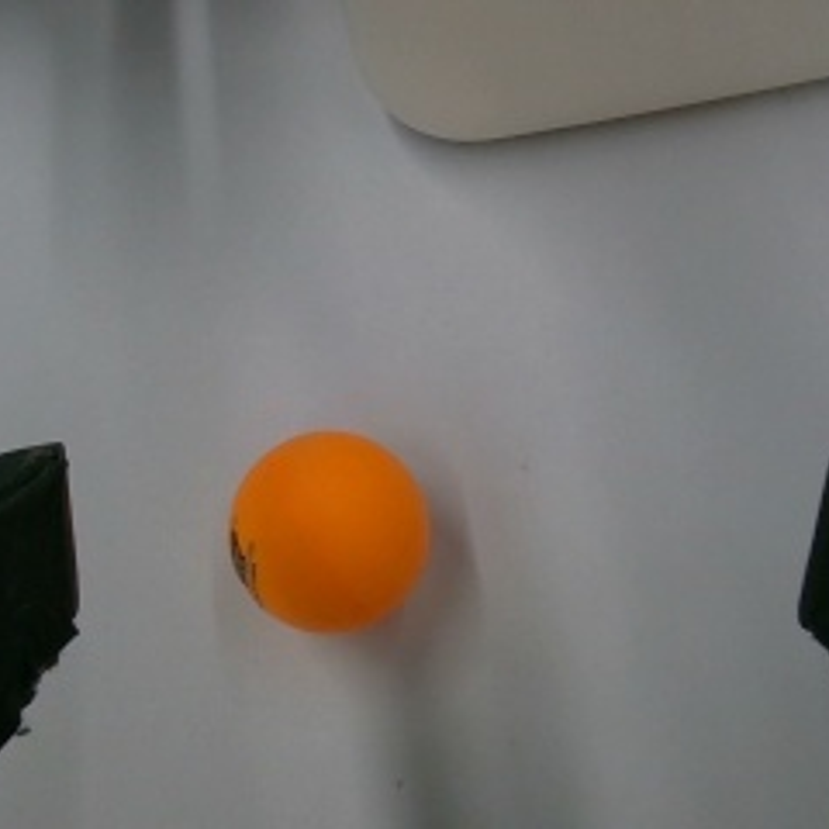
- how wide would u say the ball is
Report lengths in cm. Return JSON.
- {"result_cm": 3.7}
- how far away is the ball from the camera in this shot
Report lengths in cm. Return JSON.
- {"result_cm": 13.8}
